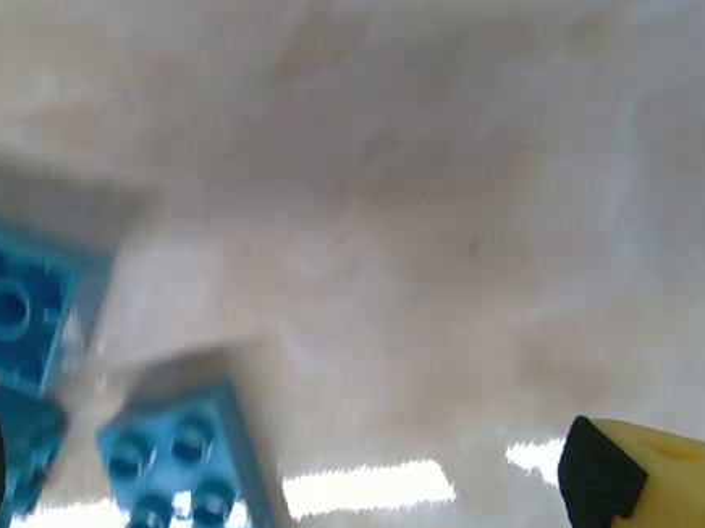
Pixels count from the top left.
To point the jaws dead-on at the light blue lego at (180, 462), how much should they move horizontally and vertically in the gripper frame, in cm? 2.2 centimeters to the left / 4.4 centimeters down
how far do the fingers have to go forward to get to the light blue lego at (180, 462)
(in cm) Approximately 3.8 centimeters
